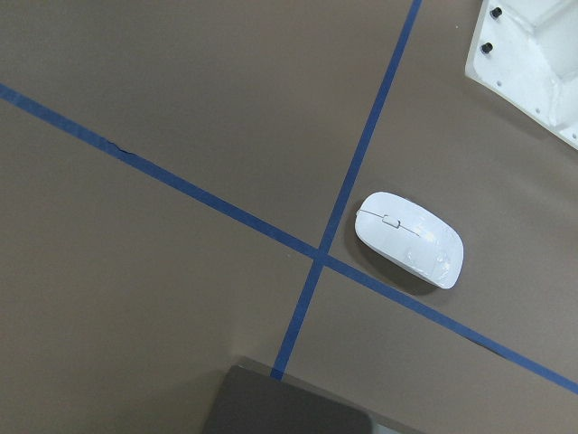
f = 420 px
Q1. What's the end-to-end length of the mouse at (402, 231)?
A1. 11.0 cm or so.

